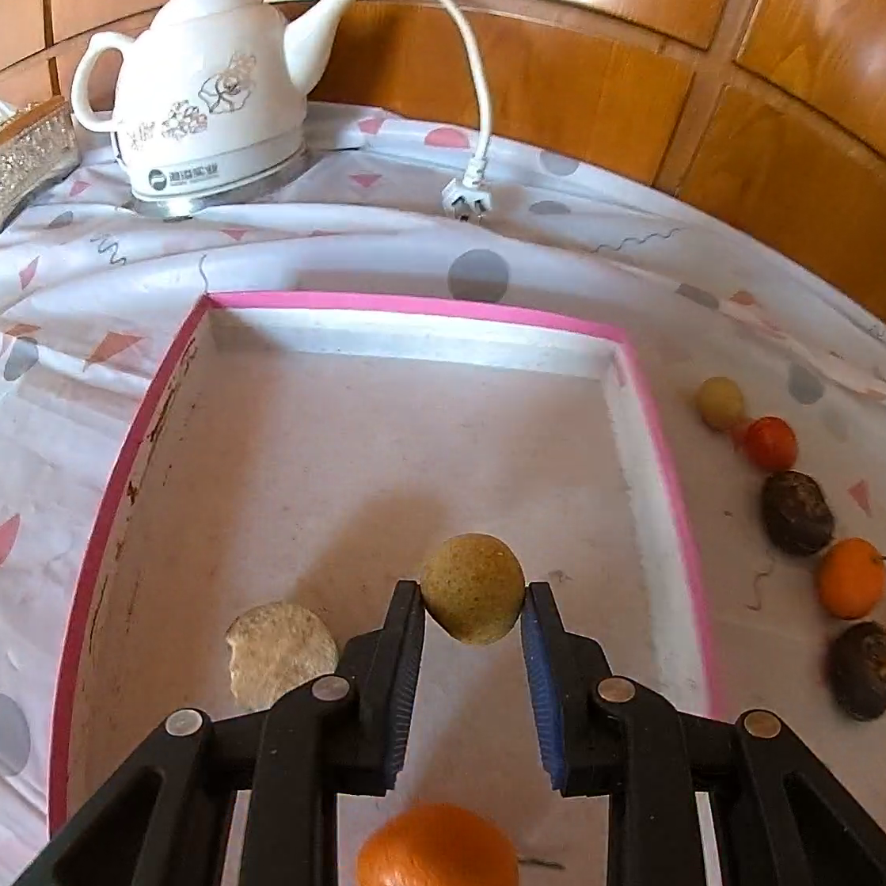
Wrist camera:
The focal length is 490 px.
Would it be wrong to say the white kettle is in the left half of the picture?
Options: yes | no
no
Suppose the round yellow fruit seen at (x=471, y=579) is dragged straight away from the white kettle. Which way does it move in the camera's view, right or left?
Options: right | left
right
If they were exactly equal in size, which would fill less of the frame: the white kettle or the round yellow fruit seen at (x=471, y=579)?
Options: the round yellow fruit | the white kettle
the white kettle
